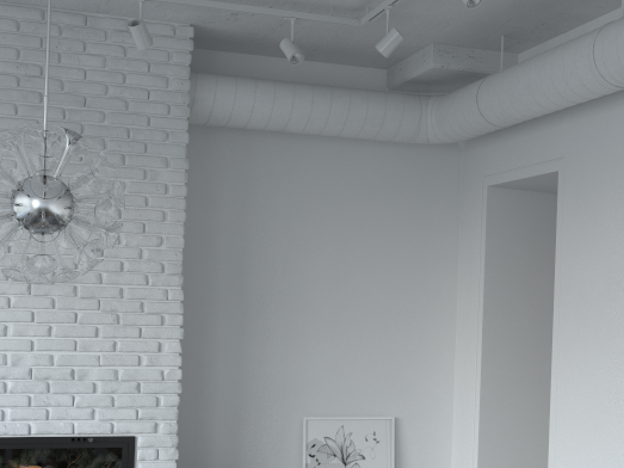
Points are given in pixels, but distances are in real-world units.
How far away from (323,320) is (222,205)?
100 centimetres

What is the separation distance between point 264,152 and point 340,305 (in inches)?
44.1

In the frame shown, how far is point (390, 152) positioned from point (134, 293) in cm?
210

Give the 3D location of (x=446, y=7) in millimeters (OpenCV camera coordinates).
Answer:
(716, -1193, 5664)

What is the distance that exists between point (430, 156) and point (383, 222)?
57 cm

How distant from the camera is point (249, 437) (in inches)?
269

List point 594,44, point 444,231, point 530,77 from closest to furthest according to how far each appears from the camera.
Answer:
point 594,44 < point 530,77 < point 444,231

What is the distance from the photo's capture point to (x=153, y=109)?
6.16 meters

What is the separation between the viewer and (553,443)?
5.88 meters

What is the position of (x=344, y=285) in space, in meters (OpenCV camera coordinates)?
(0.22, 0.35, 7.05)

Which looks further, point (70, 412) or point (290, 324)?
point (290, 324)

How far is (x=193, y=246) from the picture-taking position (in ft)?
22.3

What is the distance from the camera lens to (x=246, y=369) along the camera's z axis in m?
6.84

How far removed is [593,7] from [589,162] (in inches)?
31.8

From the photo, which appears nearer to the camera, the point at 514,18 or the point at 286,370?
the point at 514,18

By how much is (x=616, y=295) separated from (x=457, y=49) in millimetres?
1952

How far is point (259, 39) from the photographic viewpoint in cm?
656

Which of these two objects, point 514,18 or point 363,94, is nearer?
point 514,18

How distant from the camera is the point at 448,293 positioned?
23.8ft

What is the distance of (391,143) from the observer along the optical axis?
23.6 feet

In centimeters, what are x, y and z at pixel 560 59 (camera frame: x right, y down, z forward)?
(122, -85, 519)

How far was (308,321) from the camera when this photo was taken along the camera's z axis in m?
6.97

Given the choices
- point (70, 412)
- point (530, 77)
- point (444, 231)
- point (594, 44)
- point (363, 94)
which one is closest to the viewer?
point (594, 44)
